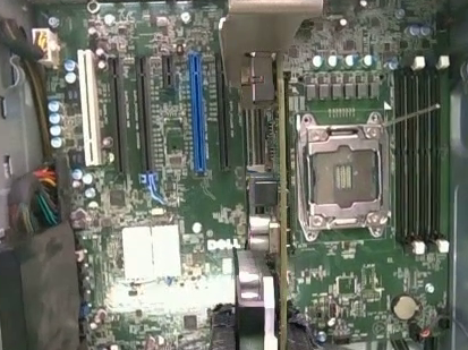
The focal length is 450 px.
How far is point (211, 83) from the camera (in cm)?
34.9
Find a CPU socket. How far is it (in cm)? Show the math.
Position in the image: (343, 164)
Edges: (342, 125), (344, 228)
Size in pixels = sqrt((344 - 342)**2 + (228 - 125)**2) = 103 px
Real size ~ 8.4 cm
Distance = focal length * real size / size in pixels = 450 * 8.4 / 103 = 36.7 cm
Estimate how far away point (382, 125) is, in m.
0.359
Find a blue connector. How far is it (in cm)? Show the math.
Position in the image: (195, 59)
Edges: (195, 52), (201, 173)
Size in pixels = sqrt((201 - 195)**2 + (173 - 52)**2) = 121 px
Real size ~ 9.2 cm
Distance = focal length * real size / size in pixels = 450 * 9.2 / 121 = 34.2 cm
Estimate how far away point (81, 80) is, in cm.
33.1
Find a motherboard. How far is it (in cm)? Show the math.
Position in the image: (164, 150)
Edges: (70, 186), (447, 147)
Size in pixels = sqrt((447 - 70)**2 + (186 - 147)**2) = 379 px
Real size ~ 30.4 cm
Distance = focal length * real size / size in pixels = 450 * 30.4 / 379 = 36.1 cm
